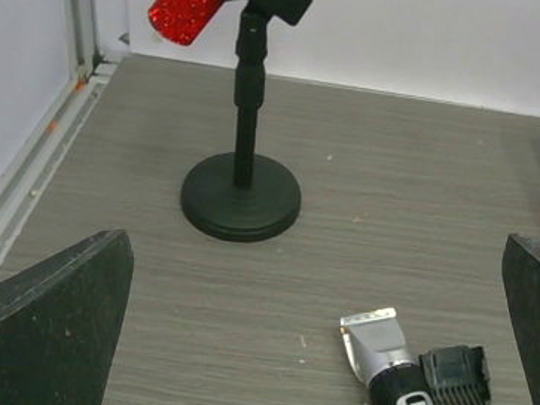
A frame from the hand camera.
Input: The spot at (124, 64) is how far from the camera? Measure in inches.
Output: The spot at (124, 64) has a depth from the camera of 29.8 in.
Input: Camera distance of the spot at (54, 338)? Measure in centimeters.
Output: The z-distance from the camera to the spot at (54, 338) is 11.2 cm.
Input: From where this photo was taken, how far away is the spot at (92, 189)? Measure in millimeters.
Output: Relative to the camera, the spot at (92, 189) sits at a depth of 598 mm.
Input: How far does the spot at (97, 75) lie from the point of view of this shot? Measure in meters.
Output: The spot at (97, 75) has a depth from the camera of 0.771 m.
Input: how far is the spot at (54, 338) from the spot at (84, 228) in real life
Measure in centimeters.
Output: The vector from the spot at (84, 228) to the spot at (54, 338) has a length of 46.5 cm.
